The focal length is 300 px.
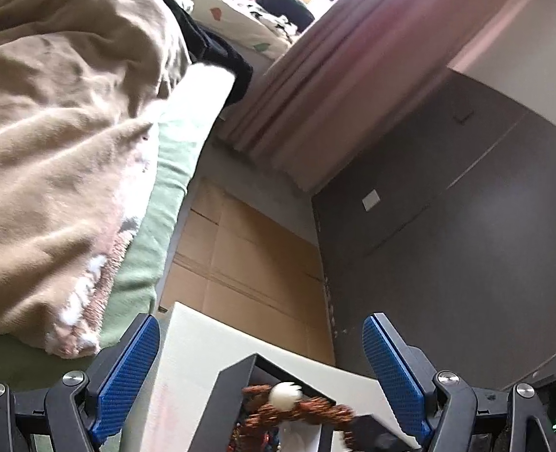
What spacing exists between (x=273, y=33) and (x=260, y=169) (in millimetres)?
754

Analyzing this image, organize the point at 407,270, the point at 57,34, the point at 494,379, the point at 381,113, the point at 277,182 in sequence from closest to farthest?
1. the point at 57,34
2. the point at 494,379
3. the point at 407,270
4. the point at 381,113
5. the point at 277,182

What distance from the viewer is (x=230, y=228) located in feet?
3.843

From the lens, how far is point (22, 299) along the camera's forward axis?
142 millimetres

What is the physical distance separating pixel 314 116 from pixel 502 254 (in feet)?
3.571

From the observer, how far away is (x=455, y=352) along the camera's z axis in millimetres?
704

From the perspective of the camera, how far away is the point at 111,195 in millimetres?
267

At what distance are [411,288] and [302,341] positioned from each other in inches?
16.95

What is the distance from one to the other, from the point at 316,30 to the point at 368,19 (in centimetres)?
25.9

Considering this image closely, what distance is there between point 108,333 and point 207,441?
0.121 meters

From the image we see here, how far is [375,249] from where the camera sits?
1200mm

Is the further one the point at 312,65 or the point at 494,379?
the point at 312,65

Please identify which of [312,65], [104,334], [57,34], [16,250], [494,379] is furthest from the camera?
[312,65]

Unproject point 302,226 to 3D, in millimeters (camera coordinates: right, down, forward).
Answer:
(126, 5, 1562)

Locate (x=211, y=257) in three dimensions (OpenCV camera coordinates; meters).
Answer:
(-0.226, 0.108, 0.999)

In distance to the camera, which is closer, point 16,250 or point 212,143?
point 16,250

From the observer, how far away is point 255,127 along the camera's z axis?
4.764 ft

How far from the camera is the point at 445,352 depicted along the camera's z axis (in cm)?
72.8

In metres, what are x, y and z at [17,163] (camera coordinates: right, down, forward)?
(-0.211, -0.054, 0.173)

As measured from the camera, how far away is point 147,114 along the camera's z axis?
0.377 meters

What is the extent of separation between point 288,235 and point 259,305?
483mm

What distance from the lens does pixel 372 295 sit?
1090mm

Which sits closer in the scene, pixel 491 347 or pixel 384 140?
pixel 491 347
